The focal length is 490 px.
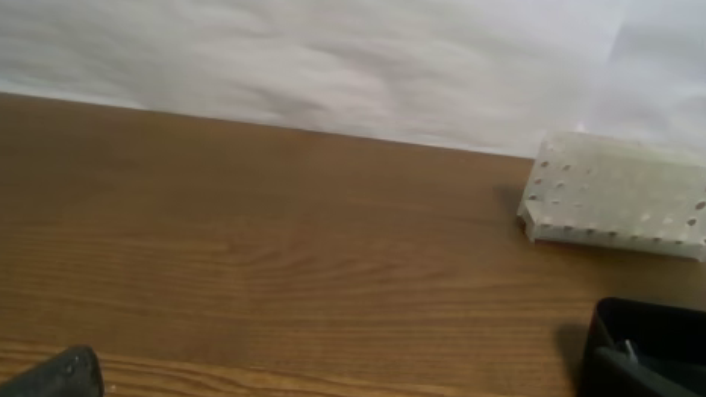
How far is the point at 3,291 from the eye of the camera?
331 mm

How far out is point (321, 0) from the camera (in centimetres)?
55.8

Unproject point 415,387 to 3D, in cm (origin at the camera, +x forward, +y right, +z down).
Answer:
(31.1, 4.0, 11.9)

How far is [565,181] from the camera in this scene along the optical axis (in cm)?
45.4

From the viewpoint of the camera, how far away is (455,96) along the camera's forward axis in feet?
2.005

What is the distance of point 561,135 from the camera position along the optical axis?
46.7 cm

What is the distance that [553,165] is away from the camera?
44.9cm

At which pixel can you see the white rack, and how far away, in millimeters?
(627,196), 461 millimeters

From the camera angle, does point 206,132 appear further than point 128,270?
Yes

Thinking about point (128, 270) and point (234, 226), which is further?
point (234, 226)

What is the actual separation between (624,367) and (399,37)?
535mm

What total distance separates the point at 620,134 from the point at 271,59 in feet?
1.470

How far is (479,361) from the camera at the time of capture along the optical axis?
337 millimetres

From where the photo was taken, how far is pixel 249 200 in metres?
0.476

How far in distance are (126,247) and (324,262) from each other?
6.34 inches

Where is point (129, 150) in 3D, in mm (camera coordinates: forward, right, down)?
(532, -246, -53)

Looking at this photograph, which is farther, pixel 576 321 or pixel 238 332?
pixel 576 321

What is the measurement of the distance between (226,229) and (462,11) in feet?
1.187
